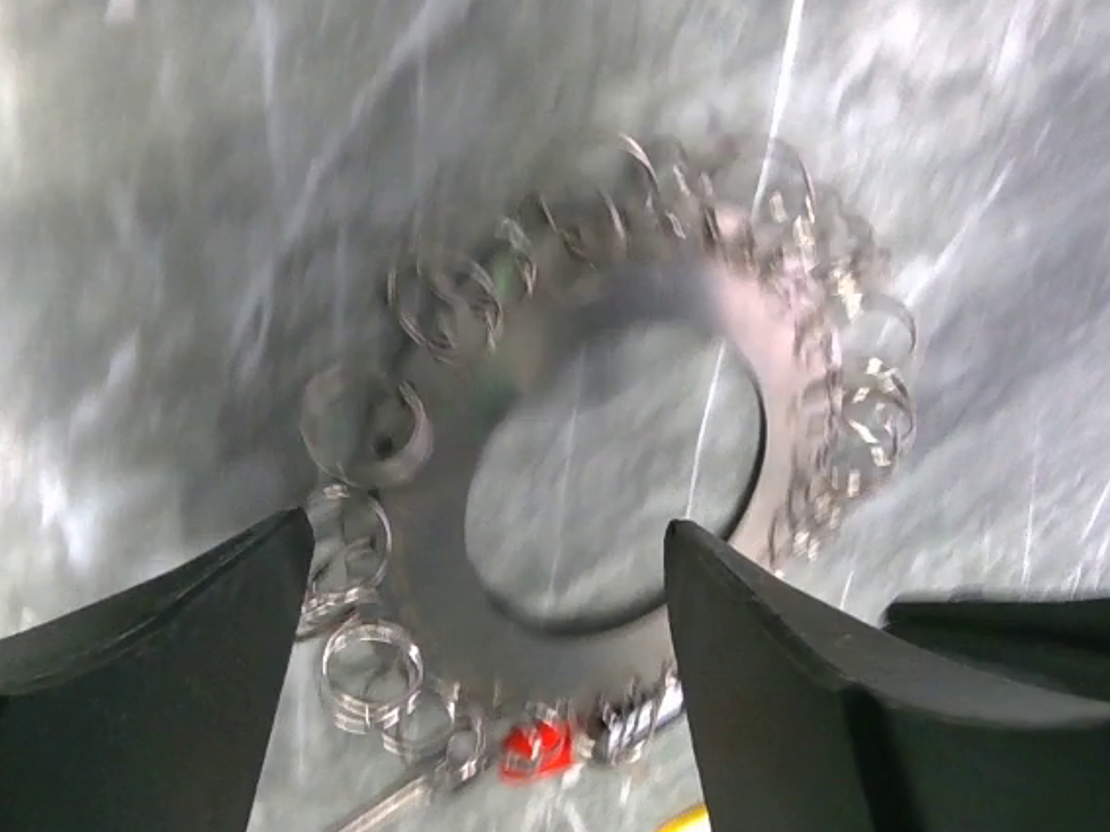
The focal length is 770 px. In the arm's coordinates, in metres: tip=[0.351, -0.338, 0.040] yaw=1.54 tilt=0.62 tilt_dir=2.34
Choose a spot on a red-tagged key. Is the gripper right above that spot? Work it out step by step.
Red-tagged key: pixel (537, 752)
Where the gripper would land: (439, 476)
Gap right in the image ≈ 0.028 m
Gap up in the image ≈ -0.101 m
Image right, in the arm's axes = (cos(yaw), sin(yaw)) = (cos(1.54), sin(1.54)) = (0.031, 1.000)
Image up, in the arm's axes = (-sin(yaw), cos(yaw)) = (-1.000, 0.031)
Move = gap right * image right + gap up * image up = 0.028 * (0.031, 1.000) + (-0.101) * (-1.000, 0.031) = (0.102, 0.025) m
New position = tip + move = (0.351, -0.338) + (0.102, 0.025) = (0.453, -0.313) m
Length of the move = sqrt(0.102^2 + 0.025^2) = 0.105 m
Lined up (within 0.02 m)? 0.105 >= 0.02, so no
